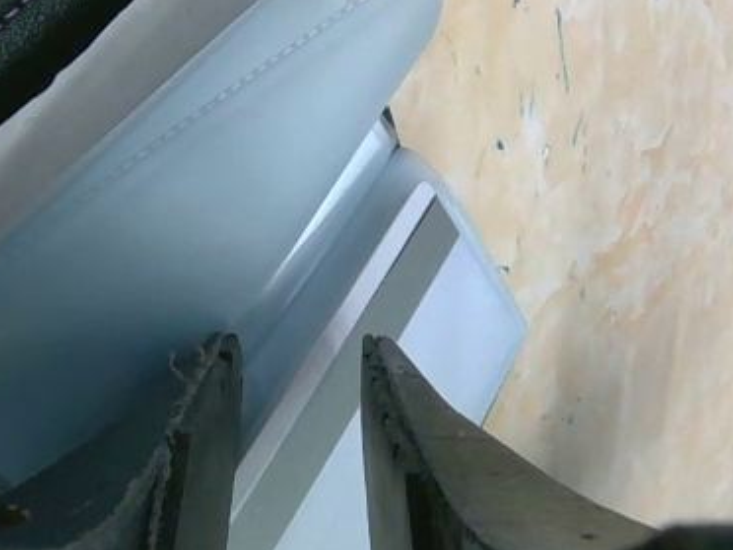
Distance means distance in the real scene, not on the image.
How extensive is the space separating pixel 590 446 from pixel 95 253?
228mm

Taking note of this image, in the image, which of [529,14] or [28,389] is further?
[529,14]

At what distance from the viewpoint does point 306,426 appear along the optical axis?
154 millimetres

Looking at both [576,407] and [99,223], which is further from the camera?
[576,407]

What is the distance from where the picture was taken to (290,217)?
0.145 m

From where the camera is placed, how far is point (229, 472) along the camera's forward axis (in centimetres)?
12.9

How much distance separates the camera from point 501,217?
227 millimetres

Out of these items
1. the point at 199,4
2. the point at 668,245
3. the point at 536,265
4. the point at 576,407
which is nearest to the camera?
the point at 199,4

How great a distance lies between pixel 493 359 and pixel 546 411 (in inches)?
3.31

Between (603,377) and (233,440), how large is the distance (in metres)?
0.200

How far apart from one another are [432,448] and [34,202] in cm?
6.4

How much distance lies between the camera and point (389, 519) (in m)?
0.101

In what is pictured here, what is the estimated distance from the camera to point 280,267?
14.9 cm

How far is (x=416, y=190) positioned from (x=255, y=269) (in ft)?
0.136

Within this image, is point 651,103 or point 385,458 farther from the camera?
point 651,103

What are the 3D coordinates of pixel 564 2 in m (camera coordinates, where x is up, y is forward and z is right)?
(0.074, 0.233, 0.053)

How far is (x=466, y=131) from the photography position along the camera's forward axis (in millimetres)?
206

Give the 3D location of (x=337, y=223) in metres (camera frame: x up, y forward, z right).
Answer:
(0.010, 0.160, -0.006)

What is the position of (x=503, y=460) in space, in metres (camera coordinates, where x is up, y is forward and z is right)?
(-0.020, 0.093, 0.014)

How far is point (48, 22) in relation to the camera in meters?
0.110

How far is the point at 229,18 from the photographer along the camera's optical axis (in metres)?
0.134

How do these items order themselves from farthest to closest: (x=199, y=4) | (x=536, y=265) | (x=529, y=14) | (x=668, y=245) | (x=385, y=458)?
(x=668, y=245), (x=536, y=265), (x=529, y=14), (x=199, y=4), (x=385, y=458)

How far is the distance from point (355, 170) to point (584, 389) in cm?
16.2
